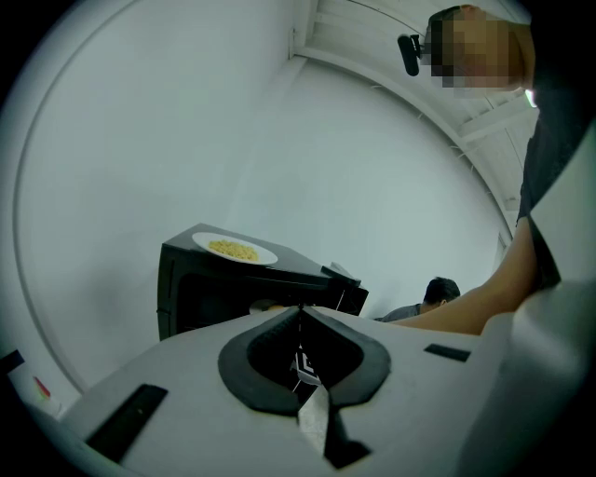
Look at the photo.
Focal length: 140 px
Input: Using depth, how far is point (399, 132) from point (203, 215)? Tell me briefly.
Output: The actual distance between point (399, 132) and point (203, 215) is close to 172.9 centimeters.
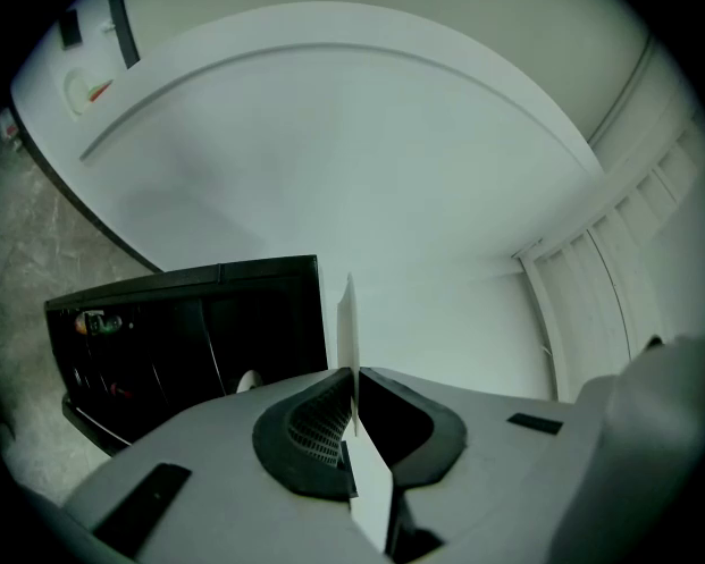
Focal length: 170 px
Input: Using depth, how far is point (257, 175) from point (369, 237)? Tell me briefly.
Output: The actual distance between point (257, 175) and point (369, 237) is close to 52.3 centimeters.
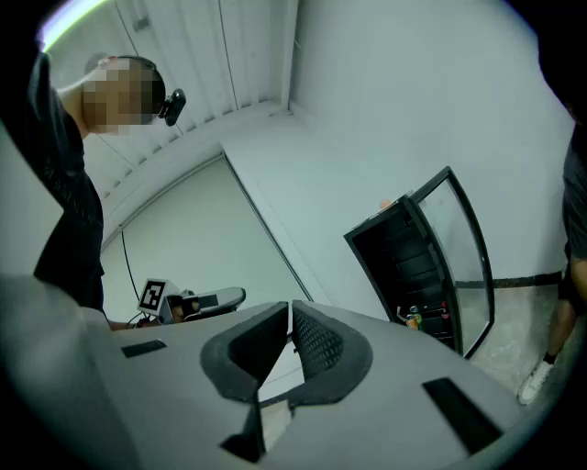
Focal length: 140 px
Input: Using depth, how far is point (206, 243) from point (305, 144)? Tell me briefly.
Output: The actual distance between point (206, 243) and point (305, 144) is close to 145.4 centimeters.
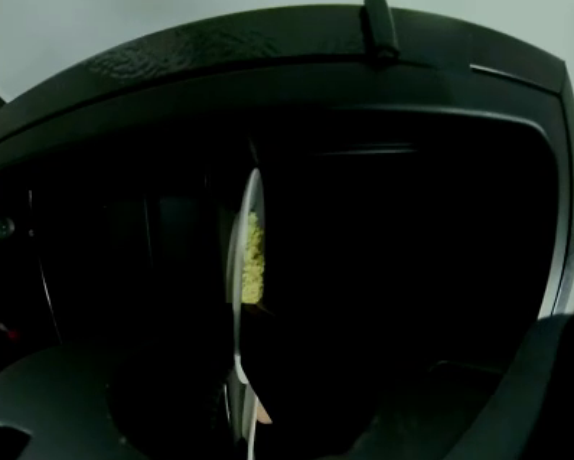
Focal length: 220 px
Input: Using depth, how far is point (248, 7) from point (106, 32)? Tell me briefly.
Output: The actual distance between point (248, 7) and point (106, 32) is close to 30.0 centimeters.
